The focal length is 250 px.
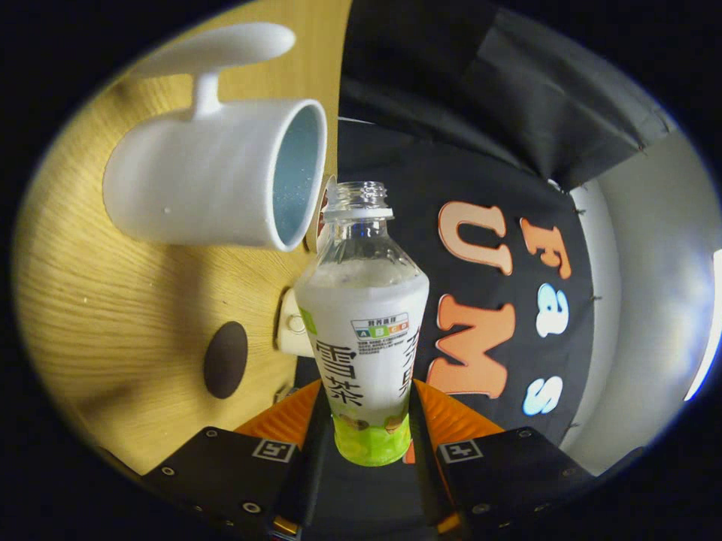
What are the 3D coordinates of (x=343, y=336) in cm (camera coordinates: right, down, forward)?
(-0.6, 2.7, 8.4)

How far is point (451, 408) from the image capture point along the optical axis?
0.316 ft

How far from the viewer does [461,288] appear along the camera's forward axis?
0.610 metres

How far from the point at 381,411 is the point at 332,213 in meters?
0.106

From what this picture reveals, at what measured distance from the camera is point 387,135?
701mm

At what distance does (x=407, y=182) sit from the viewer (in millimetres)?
666

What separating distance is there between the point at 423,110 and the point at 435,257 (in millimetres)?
564

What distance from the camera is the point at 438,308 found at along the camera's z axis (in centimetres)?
59.2

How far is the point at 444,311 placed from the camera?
59.1 centimetres

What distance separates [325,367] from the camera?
3.85 inches

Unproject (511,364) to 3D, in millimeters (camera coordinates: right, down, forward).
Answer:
(438, 312, 575)

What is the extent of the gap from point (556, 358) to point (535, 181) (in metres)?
0.788

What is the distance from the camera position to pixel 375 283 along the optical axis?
0.266 feet

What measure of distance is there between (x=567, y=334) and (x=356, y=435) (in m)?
0.915

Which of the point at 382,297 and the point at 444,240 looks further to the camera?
the point at 444,240

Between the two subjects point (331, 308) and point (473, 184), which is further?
point (473, 184)

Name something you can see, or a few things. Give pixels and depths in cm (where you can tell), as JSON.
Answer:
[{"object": "wooden table", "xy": [110, 316]}, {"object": "white cup", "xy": [214, 176]}, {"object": "dark round coaster", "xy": [226, 359]}, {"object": "bottle", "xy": [365, 330], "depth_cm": 8.2}, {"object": "booth wall", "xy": [486, 149]}]

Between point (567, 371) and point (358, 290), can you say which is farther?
point (567, 371)
